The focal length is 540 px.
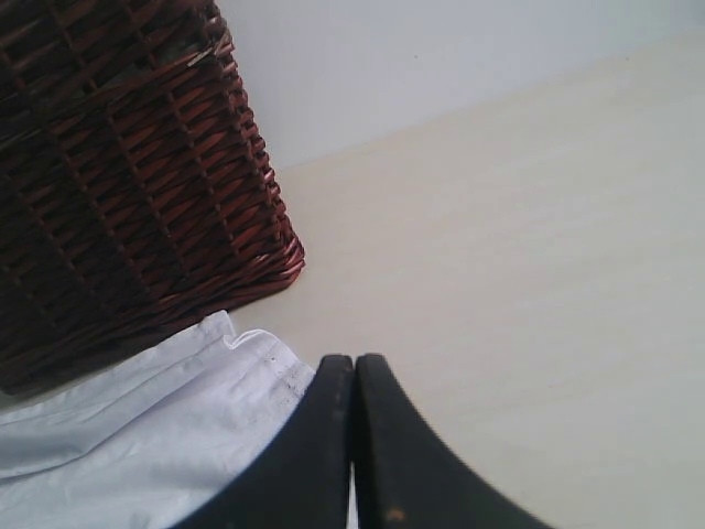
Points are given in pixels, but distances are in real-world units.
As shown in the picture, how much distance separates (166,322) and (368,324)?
174 mm

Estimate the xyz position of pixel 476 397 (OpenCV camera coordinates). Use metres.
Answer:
(0.073, 0.090, 0.318)

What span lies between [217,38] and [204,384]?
23.9 cm

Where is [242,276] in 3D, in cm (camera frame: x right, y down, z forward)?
(-9.0, 2.8, 45.1)

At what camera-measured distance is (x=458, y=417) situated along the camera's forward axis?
312 millimetres

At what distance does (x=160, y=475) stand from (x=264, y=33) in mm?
444

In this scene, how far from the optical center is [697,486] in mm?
244

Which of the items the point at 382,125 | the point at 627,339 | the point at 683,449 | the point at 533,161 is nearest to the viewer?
the point at 683,449

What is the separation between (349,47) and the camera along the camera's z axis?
1.965 ft

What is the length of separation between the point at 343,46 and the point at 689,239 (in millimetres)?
393

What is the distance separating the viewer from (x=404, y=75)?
0.621 metres

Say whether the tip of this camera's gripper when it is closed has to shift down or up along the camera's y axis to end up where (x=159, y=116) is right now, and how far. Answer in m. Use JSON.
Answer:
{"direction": "up", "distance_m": 0.118}

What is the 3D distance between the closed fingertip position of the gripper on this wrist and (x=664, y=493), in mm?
207

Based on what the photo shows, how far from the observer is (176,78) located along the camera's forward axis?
1.189 ft

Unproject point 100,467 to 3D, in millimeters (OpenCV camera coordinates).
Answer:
(-160, 144, 351)

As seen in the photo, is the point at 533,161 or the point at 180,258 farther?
the point at 533,161

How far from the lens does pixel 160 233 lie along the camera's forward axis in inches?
16.21

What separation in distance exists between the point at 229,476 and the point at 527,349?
19.3 centimetres

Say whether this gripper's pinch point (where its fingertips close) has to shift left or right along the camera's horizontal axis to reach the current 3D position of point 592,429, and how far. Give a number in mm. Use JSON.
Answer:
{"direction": "right", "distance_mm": 124}

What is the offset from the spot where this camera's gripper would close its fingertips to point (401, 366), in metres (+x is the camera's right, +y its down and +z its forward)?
(0.034, 0.049, 0.236)

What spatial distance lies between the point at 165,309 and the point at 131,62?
0.637 ft

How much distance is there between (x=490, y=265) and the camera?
0.407 m

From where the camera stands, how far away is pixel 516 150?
0.529 m

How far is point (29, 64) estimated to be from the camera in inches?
13.03

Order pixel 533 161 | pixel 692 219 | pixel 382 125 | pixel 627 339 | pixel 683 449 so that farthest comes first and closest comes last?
pixel 382 125 → pixel 533 161 → pixel 692 219 → pixel 627 339 → pixel 683 449

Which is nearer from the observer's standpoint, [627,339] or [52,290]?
[627,339]

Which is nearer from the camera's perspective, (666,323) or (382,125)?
(666,323)
